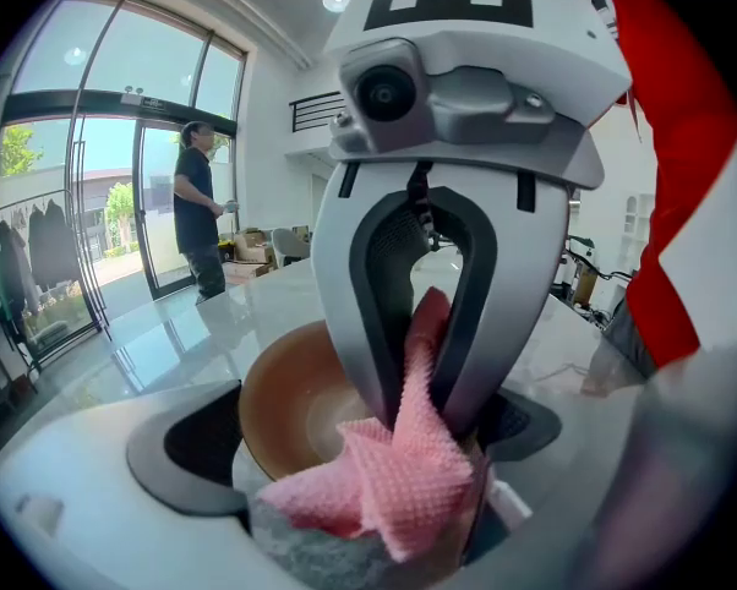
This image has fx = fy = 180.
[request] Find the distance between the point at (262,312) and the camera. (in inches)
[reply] About 10.8 in from the camera.
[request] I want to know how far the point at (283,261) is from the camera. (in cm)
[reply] I'd say 124.1 cm.
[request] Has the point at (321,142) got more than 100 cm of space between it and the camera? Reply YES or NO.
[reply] YES
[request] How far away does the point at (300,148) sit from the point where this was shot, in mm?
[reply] I'd say 3337 mm.
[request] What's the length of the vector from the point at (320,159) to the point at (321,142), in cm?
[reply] Somewhere around 171.5 cm.
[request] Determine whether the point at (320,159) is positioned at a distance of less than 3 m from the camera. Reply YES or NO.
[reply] NO
